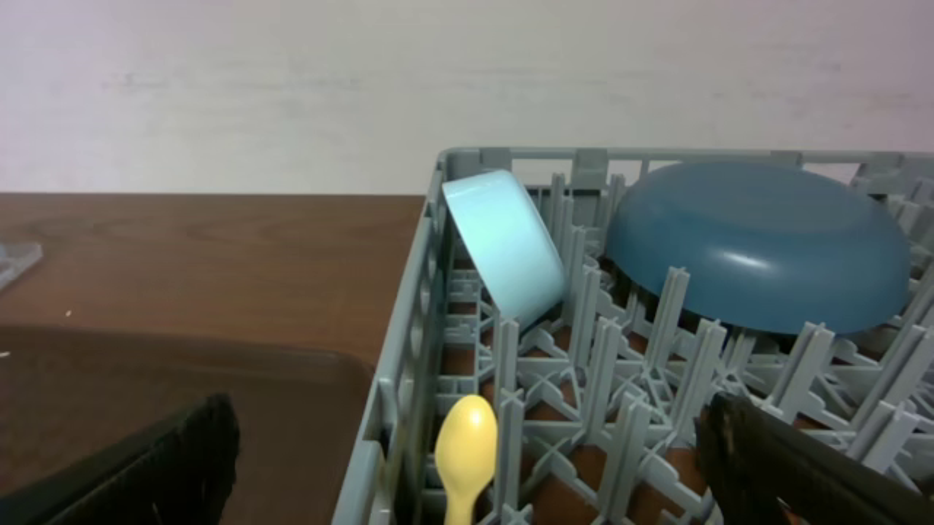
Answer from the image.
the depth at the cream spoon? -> 234 mm
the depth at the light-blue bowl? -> 287 mm
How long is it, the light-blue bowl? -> 102 mm
